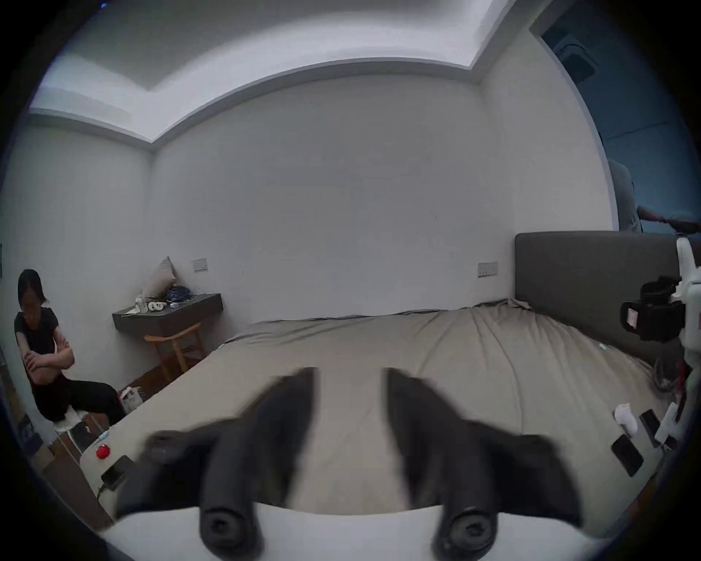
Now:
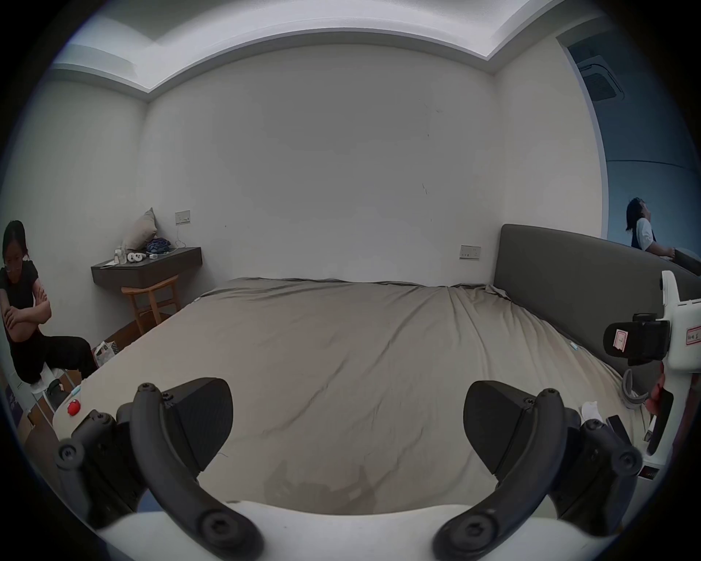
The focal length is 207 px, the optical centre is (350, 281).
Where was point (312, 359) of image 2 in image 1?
[341, 402]
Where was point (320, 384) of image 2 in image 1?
[351, 426]
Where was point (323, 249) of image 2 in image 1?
[341, 286]
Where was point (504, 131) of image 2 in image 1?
[499, 139]
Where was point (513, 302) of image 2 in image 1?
[537, 312]
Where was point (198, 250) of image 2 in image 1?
[218, 296]
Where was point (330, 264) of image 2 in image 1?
[350, 301]
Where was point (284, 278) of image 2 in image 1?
[305, 318]
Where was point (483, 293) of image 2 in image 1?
[506, 308]
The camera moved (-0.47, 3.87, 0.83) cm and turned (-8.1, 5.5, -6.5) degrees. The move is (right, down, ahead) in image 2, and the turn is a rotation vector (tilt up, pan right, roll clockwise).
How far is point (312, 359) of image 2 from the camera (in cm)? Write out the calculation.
In image 1: (341, 402)
Lens distortion: too large to triangulate
Depth ≈ 60.8 cm
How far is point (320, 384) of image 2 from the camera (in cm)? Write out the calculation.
In image 1: (351, 426)
Lens distortion: too large to triangulate
Depth ≈ 50.9 cm
